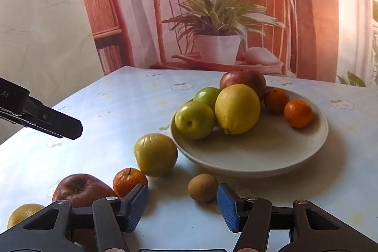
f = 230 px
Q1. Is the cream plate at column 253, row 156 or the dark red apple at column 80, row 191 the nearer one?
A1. The dark red apple

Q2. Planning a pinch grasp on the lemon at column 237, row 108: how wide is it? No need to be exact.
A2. 0.06 m

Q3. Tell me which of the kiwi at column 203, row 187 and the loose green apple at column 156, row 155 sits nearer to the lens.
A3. The kiwi

